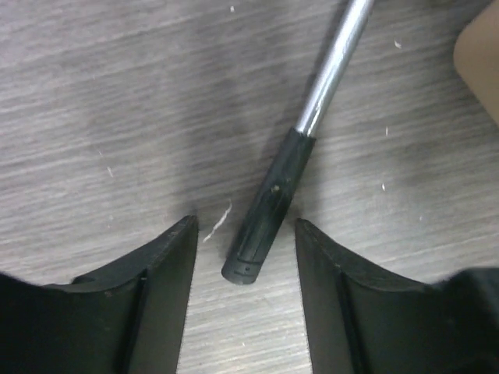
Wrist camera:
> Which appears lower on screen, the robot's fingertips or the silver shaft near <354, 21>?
the robot's fingertips
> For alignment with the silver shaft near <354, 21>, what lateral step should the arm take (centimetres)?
right: 4.1 cm
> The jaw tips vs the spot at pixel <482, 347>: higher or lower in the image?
higher
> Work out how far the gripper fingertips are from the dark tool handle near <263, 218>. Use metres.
0.015 m
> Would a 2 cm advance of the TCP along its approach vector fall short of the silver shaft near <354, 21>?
yep
